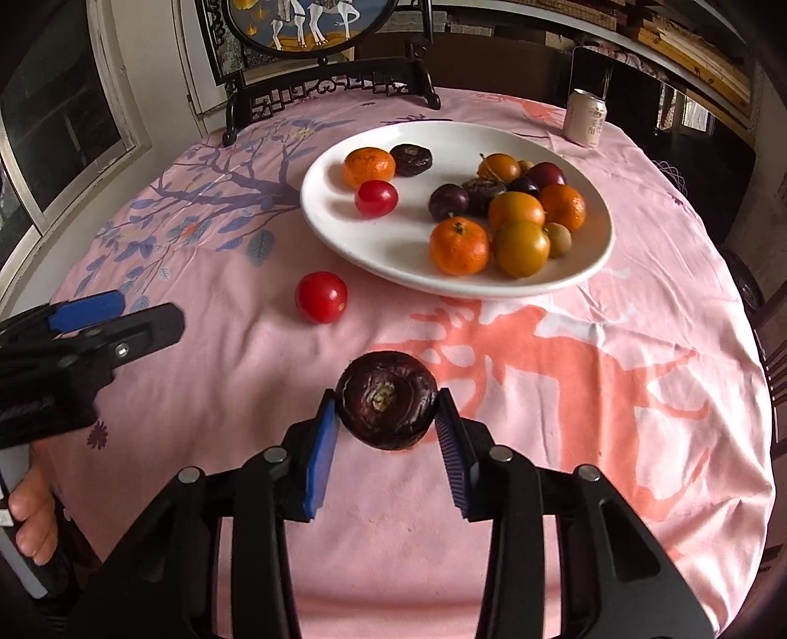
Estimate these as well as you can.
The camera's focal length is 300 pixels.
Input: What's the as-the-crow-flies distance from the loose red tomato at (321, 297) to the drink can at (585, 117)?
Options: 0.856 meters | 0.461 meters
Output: 0.461 meters
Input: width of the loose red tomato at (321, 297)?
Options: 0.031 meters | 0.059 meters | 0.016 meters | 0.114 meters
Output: 0.031 meters
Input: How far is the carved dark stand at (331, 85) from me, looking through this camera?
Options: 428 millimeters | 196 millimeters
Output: 428 millimeters
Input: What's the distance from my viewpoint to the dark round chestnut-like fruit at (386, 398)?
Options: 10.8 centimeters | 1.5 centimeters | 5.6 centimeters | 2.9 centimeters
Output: 10.8 centimeters
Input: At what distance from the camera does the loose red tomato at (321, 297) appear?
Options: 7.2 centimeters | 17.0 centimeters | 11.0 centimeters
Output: 17.0 centimeters
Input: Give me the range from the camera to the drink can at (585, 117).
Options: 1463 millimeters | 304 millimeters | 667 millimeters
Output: 304 millimeters
